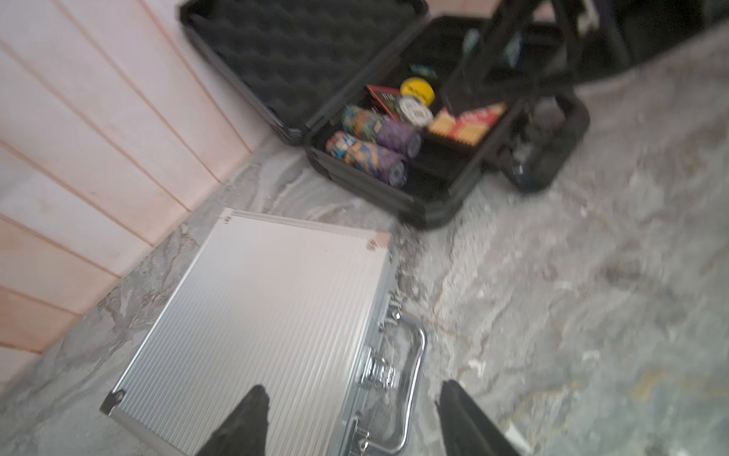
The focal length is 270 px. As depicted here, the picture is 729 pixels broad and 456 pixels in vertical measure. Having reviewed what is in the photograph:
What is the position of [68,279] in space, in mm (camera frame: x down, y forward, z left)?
(68, 366, 420)

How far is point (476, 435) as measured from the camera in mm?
68

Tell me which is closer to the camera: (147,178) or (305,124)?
(305,124)

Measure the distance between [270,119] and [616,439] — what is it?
1.434 ft

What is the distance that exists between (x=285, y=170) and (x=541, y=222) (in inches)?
13.28

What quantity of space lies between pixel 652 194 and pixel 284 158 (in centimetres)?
43.6

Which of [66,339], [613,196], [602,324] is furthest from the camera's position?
[66,339]

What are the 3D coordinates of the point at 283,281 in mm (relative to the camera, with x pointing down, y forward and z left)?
(45, 237, 72)

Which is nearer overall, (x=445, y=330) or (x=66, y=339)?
(x=445, y=330)

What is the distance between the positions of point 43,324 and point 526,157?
653 mm

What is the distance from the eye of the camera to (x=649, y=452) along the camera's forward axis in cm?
17.6

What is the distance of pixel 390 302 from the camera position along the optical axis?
0.254 metres

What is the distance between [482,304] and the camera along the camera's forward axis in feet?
0.812

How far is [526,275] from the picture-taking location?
0.252 m

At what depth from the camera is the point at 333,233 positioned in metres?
0.250

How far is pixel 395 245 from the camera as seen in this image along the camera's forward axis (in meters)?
0.301

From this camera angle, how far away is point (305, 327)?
21.0 cm

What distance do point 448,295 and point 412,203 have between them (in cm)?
8.9

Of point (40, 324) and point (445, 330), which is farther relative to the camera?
point (40, 324)

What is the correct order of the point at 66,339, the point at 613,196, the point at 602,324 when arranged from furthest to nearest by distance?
the point at 66,339 > the point at 613,196 > the point at 602,324

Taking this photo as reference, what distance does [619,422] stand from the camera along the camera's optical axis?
0.186m

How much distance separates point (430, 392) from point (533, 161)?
0.233 meters

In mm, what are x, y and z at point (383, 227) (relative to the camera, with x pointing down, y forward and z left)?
(0, 318, -21)
